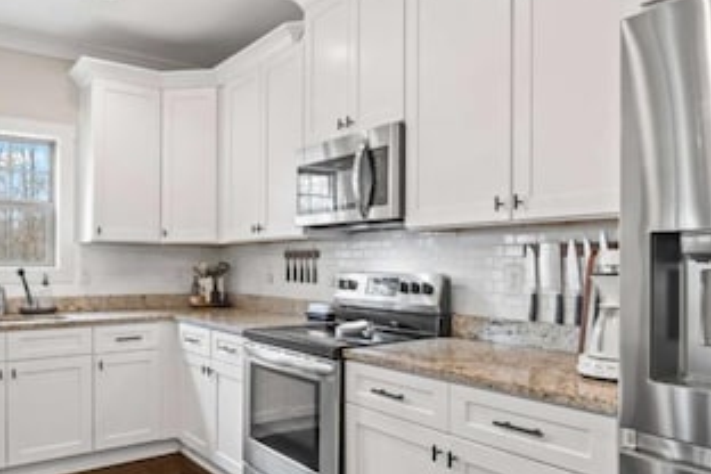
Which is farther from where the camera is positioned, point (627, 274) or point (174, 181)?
point (174, 181)

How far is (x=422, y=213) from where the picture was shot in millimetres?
2504

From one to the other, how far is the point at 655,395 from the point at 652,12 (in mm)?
849

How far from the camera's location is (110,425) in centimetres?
347

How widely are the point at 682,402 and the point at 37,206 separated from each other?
3903 millimetres

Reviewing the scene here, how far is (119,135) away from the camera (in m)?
3.91

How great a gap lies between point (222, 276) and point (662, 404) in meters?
3.52

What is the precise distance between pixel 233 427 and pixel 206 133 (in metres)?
1.99

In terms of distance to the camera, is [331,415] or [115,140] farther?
[115,140]

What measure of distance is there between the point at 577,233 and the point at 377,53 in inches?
45.5

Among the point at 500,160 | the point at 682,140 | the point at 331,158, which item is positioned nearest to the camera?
the point at 682,140

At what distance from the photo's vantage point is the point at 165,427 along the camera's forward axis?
3687 millimetres

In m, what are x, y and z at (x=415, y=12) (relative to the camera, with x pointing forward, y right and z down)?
(2.58, 0.23, -0.91)

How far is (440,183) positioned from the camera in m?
2.44

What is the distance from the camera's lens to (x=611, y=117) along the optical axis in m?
1.92

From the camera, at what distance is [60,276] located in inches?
156

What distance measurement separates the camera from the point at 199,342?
11.4ft

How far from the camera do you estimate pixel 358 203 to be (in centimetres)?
271

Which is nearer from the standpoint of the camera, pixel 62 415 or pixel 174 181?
pixel 62 415

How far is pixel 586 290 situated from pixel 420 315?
94 cm

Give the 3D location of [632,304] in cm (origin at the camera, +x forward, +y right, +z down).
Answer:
(144, 62, 16)

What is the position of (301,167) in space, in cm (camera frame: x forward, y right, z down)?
(314, -29, -35)

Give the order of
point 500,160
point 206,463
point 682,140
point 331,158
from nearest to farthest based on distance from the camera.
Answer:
point 682,140
point 500,160
point 331,158
point 206,463
